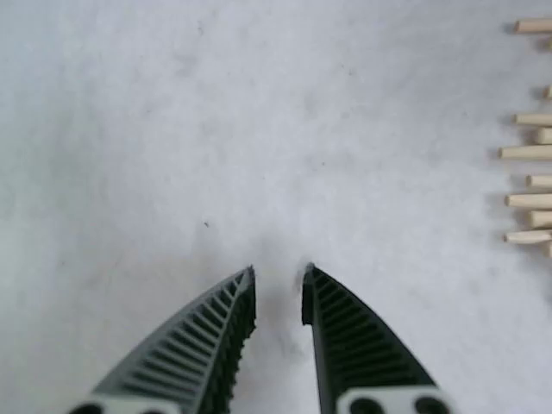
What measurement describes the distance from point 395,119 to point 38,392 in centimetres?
16.9

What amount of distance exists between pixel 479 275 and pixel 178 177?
0.115 metres

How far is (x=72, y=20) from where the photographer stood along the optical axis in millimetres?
173

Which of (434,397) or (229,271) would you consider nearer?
(434,397)

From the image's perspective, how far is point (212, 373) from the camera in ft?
0.274

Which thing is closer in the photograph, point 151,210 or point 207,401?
point 207,401

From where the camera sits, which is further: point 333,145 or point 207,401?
point 333,145

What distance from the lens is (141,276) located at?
14.9cm

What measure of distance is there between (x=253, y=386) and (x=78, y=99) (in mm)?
135

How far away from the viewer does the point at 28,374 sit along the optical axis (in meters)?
0.149

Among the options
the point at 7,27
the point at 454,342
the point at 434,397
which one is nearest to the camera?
the point at 434,397

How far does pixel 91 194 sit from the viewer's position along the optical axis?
15.7 centimetres

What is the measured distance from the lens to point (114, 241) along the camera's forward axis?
6.02 inches

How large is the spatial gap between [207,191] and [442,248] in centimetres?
8.9

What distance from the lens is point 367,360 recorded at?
0.083 meters

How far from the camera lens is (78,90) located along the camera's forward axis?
6.55 inches

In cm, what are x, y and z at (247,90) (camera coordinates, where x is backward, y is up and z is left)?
(-15.6, 4.7, 1.2)

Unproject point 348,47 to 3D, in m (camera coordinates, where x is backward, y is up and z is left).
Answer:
(-0.154, 0.063, -0.028)

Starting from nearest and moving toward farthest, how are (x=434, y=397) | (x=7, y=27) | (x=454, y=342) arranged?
(x=434, y=397), (x=454, y=342), (x=7, y=27)

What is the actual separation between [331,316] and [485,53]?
0.380ft

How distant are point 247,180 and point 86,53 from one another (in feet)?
0.304

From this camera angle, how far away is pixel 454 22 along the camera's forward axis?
0.149m

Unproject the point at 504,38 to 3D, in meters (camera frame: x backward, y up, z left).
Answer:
(-0.146, 0.063, -0.085)
